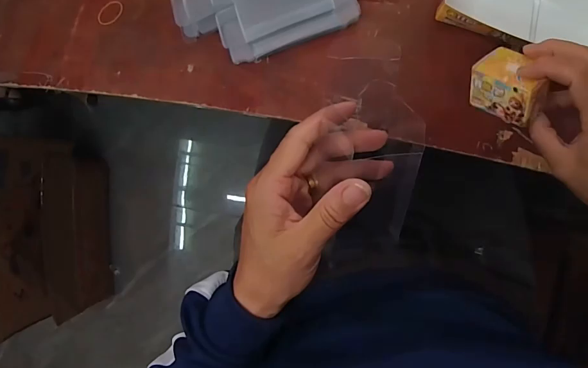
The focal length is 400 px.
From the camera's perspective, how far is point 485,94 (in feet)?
0.843

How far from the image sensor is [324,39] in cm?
35.7

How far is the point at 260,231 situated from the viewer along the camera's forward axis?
10.04 inches

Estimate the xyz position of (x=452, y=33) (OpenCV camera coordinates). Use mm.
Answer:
(142, -147, 336)

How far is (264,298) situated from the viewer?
26.5 cm

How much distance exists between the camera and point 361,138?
28.5 cm

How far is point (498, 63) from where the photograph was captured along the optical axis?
9.87 inches

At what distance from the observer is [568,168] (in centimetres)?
23.6

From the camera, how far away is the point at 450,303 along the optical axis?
299 millimetres

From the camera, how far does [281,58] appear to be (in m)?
0.361
